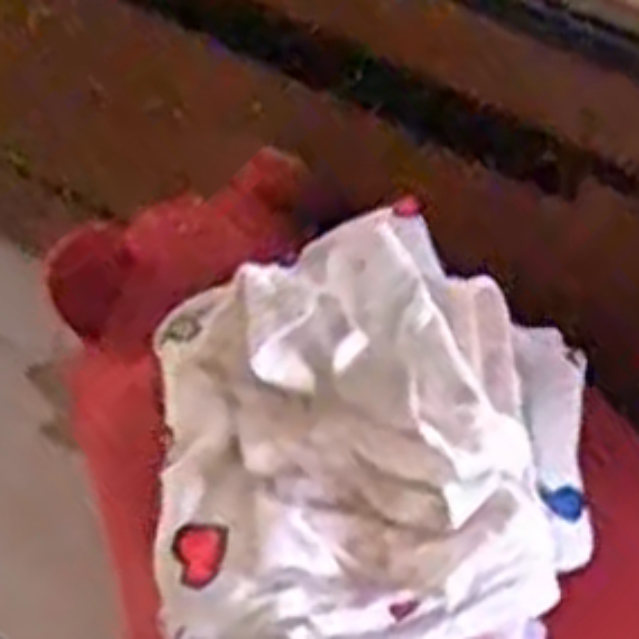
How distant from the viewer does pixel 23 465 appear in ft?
3.643

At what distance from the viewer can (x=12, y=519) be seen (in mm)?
1107

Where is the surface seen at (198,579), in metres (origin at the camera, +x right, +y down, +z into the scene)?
(-0.049, 0.106, 0.668)

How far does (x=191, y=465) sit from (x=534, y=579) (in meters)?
0.152

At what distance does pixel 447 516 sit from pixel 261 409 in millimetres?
109

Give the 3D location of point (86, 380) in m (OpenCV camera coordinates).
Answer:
(-0.122, 0.032, 0.869)

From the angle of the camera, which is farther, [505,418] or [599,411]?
[599,411]

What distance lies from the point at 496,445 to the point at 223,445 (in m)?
0.120

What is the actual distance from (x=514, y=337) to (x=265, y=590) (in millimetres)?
169

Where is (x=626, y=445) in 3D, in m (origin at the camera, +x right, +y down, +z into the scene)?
(0.143, 0.058, 0.755)

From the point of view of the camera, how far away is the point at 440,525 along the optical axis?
0.662m

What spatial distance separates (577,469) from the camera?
0.737 metres

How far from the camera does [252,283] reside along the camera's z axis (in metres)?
0.726

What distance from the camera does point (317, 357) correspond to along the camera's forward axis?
2.342 feet

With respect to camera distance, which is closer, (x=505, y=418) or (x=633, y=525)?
(x=505, y=418)

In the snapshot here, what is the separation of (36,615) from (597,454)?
477mm

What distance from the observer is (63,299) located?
87.5 centimetres

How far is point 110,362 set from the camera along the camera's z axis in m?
0.875

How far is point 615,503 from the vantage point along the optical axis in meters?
0.760

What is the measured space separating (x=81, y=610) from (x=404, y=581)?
474 millimetres
